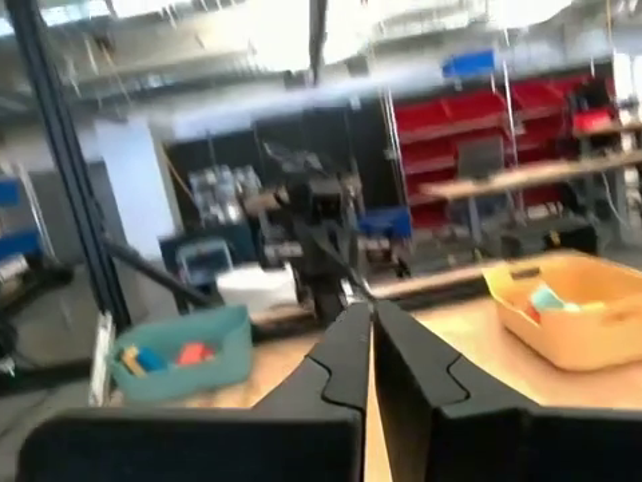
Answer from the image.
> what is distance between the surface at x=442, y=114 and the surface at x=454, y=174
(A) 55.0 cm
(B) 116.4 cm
A
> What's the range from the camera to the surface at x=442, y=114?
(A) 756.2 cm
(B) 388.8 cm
B
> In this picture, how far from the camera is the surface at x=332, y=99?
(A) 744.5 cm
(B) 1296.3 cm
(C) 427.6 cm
C
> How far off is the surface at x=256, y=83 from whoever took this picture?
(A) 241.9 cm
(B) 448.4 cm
B
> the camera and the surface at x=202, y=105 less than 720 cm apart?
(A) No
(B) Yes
B
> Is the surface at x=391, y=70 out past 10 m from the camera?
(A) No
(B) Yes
A
